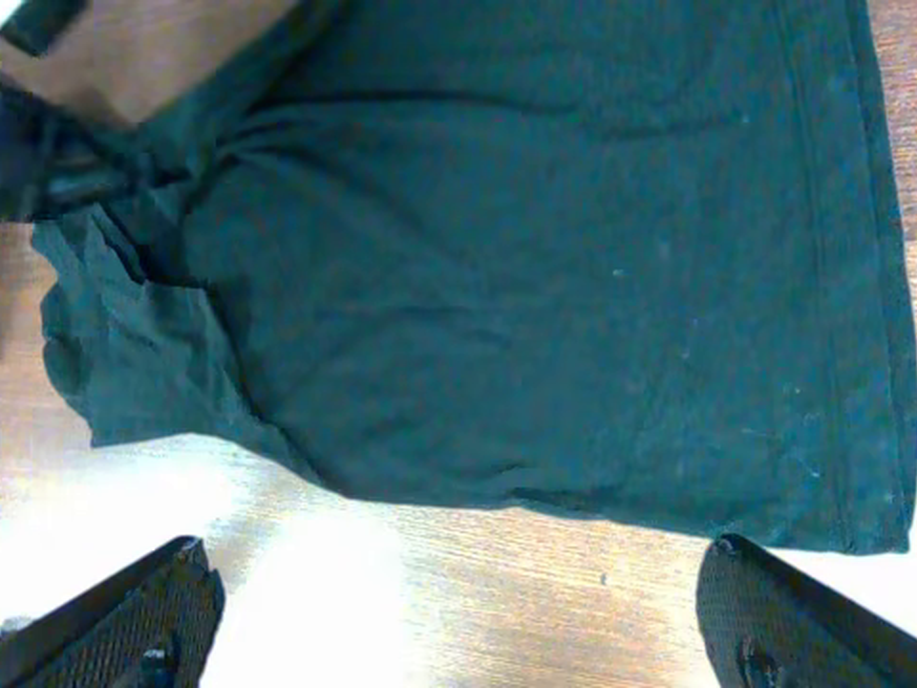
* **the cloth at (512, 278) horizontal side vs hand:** right
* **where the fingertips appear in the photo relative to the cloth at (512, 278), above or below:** below
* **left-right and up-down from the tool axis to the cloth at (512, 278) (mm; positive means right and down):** (30, 37)
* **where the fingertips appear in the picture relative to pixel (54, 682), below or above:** above
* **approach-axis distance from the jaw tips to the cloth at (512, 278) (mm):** 248
